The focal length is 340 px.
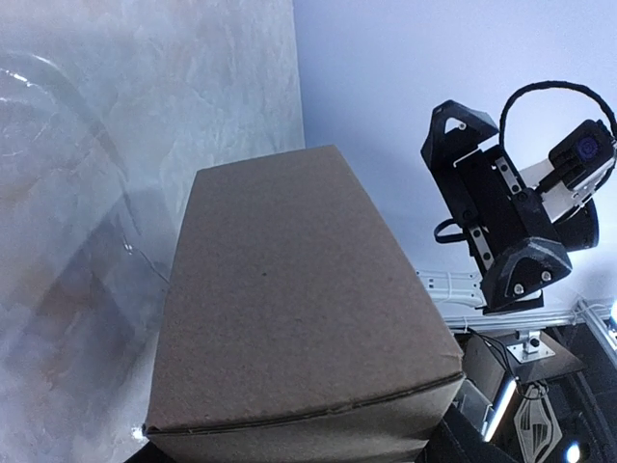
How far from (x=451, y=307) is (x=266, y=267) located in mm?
801

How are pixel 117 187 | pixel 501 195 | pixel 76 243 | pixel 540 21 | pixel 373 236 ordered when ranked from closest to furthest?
pixel 373 236 < pixel 76 243 < pixel 117 187 < pixel 501 195 < pixel 540 21

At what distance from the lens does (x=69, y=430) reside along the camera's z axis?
10.6 cm

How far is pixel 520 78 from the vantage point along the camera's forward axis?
1.818 feet

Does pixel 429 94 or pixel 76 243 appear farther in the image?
pixel 429 94

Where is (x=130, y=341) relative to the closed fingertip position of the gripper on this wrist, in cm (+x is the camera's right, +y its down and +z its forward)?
(-9.7, 0.8, 6.5)

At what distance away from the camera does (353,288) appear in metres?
0.07

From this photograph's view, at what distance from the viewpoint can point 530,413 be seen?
10.272 feet

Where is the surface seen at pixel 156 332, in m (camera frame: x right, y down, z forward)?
(-0.091, 0.060, 0.184)

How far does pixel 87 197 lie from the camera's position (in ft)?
0.44

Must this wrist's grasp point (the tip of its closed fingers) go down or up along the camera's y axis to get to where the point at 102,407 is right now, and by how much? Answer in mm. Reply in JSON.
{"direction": "down", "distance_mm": 35}

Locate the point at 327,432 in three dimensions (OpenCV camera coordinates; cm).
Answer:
(0.3, 3.6, 5.4)

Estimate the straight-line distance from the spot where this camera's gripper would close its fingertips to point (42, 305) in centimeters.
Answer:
11.1

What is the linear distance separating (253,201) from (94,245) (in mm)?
90

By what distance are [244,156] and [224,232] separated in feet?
0.81

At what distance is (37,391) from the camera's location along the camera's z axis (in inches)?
3.73

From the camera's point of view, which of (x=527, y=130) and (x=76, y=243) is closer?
(x=76, y=243)

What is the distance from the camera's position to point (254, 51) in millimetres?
345

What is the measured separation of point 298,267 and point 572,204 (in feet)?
0.80

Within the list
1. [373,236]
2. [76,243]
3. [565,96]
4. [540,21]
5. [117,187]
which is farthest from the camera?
[565,96]

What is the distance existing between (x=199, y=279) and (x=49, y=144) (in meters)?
0.10

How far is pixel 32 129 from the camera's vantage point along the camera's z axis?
0.10 metres

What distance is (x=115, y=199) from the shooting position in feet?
0.50

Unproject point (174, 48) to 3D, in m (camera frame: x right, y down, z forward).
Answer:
(-0.091, -0.123, 0.194)

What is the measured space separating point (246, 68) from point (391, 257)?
0.32 meters

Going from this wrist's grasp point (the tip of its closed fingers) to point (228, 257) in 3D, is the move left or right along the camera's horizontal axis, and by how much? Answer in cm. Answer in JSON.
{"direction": "left", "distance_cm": 2.2}

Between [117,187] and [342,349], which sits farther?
[117,187]
